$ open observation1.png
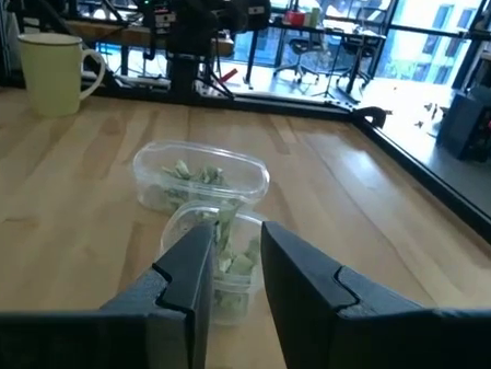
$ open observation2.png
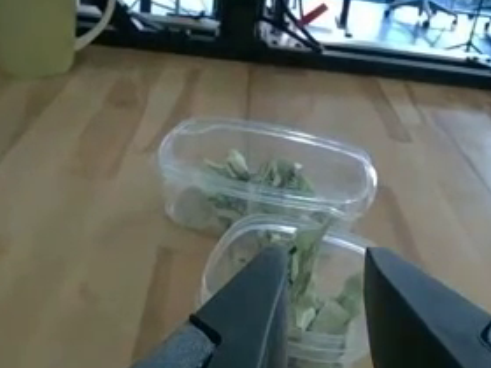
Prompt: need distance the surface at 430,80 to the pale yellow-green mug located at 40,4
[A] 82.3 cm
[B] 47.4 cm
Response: B

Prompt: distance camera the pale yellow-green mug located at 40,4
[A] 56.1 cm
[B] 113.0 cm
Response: A

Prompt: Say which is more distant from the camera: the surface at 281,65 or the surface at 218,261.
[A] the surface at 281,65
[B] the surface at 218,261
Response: A

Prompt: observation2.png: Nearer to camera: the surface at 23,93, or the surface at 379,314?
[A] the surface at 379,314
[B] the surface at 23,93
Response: A

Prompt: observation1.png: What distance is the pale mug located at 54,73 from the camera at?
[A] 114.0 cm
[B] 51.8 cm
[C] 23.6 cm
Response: B

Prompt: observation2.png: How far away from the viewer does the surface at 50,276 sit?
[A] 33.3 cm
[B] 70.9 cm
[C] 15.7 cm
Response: A

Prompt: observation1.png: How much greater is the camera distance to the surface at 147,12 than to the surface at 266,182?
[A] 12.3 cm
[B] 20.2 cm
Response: A

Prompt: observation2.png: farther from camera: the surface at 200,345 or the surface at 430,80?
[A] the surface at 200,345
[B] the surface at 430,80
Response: B

